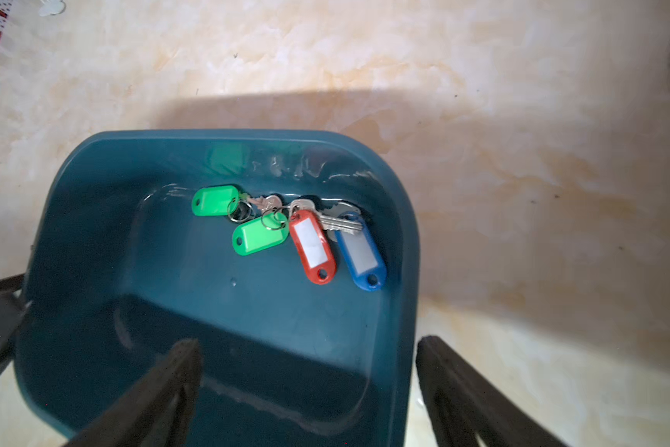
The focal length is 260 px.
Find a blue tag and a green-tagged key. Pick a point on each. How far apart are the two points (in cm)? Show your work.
Blue tag: at (358, 248), depth ≈ 15.8 cm
Green-tagged key: at (253, 238), depth ≈ 18.4 cm
Offset across the image ≈ 6.9 cm
Depth offset = 18.4 − 15.8 = 2.6 cm
Distance = √(offset across the image² + depth offset²) = √(6.9² + 2.6²) = 7.4 cm
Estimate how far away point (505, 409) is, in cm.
6.5
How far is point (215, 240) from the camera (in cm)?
20.5
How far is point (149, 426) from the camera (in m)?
0.075
